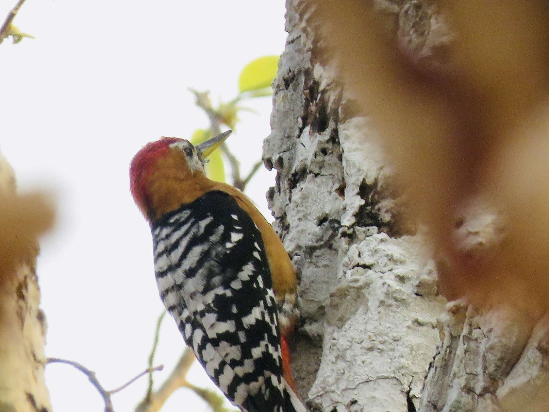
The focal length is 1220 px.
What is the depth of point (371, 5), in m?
0.244
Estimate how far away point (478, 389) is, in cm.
34.5
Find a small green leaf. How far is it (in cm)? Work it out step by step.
Pixel: (212, 159)
Edge pixels: (197, 130), (222, 181)
Apparent span = sqrt((222 - 197)^2 + (181 - 130)^2) = 57 px
Actual span: about 2.9 cm
Distance = focal length * actual span / apparent span = 1220 * 2.9 / 57 = 62.1 cm
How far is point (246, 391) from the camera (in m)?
0.489
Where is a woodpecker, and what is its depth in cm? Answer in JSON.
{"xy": [229, 295], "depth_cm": 51.7}
